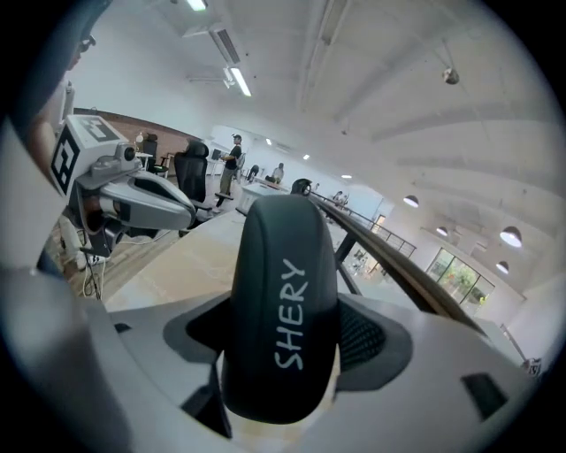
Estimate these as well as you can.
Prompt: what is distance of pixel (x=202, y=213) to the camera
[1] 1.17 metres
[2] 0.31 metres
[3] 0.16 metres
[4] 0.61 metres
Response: [1]

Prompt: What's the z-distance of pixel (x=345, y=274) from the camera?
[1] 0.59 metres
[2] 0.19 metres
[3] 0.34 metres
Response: [1]

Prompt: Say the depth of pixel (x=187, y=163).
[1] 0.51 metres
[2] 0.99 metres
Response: [2]

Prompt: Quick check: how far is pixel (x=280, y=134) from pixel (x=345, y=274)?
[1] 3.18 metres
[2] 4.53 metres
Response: [2]

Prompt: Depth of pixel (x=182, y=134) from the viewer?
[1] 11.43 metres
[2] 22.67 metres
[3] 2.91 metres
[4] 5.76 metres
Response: [3]

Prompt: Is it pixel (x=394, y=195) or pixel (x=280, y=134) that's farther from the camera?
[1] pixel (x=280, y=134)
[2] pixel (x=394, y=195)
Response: [2]

